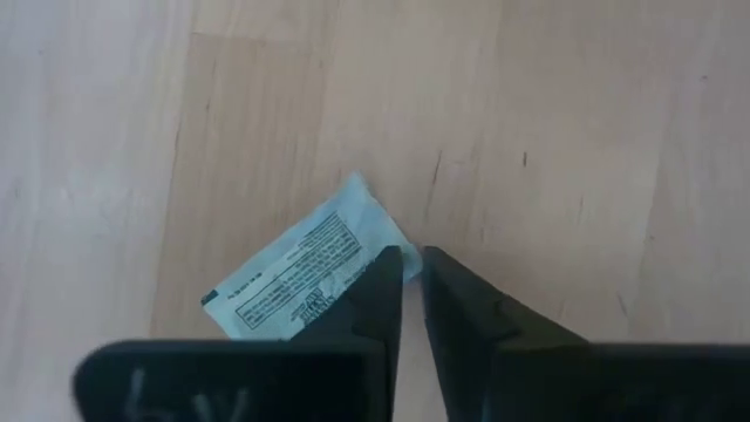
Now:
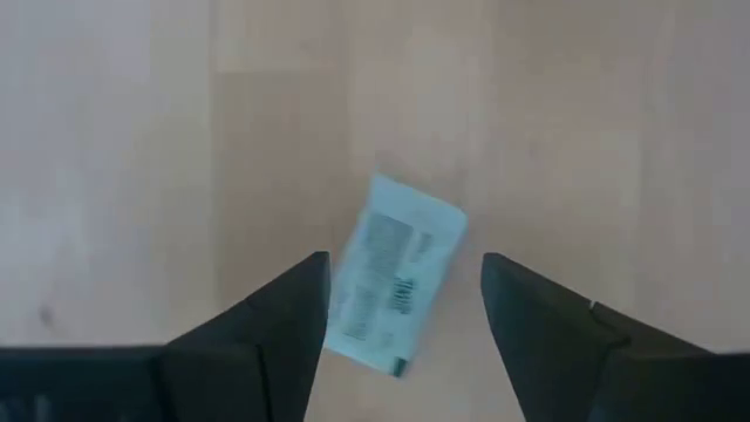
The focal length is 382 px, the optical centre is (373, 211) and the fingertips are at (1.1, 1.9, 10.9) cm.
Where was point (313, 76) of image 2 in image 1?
[297, 55]
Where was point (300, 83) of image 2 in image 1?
[282, 61]
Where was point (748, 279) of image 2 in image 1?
out of view
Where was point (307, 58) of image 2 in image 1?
[294, 34]
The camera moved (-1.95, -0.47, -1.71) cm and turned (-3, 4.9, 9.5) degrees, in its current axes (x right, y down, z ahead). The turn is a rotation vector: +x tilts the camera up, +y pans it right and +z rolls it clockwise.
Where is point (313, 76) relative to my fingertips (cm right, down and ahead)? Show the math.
In image 1: (297, 55)
Lens distortion: small
Corrected for the turn = (297, 55) rotated by (3, -4.9, -9.5) degrees = (232, 45)
Shift in x = 232 − 313 = -81 px
Pixels from centre = 232 − 373 = -141 px
Depth = (focal length × move right − pixels from centre × move ahead) / shift = (382 × (-1.95) − (-141) × (-1.71)) / (-81) = (-744.9 − 241.11) / (-81) = -986.01 / (-81) = 12.2 cm
Right of the camera = (x − centre x) × depth / focal length = (313 − 373) × 12.2 / 382 = -1.9 cm
Down from the camera = (y − centre y) × depth / focal length = (76 − 211) × 12.2 / 382 = -4.3 cm
From the fingertips = (right, down, depth) − fingertips = (-1.9, -4.3, 12.2) − (1.1, 1.9, 10.9) = (-3.0, -6.2, 1.3) cm
Would the fingertips close on that exact spot? no
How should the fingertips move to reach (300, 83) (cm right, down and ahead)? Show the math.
In image 1: (282, 61)
Lens distortion: small
Corrected for the turn = (282, 61) rotated by (3, -4.9, -9.5) degrees = (218, 54)
Shift in x = 218 − 300 = -82 px
Pixels from centre = 218 − 373 = -155 px
Depth = (focal length × move right − pixels from centre × move ahead) / shift = (382 × (-1.95) − (-155) × (-1.71)) / (-82) = (-744.9 − 265.05) / (-82) = -1009.95 / (-82) = 12.3 cm
Right of the camera = (x − centre x) × depth / focal length = (300 − 373) × 12.3 / 382 = -2.4 cm
Down from the camera = (y − centre y) × depth / focal length = (83 − 211) × 12.3 / 382 = -4.1 cm
From the fingertips = (right, down, depth) − fingertips = (-2.4, -4.1, 12.3) − (1.1, 1.9, 10.9) = (-3.5, -6.0, 1.4) cm
Would the fingertips close on that exact spot? no
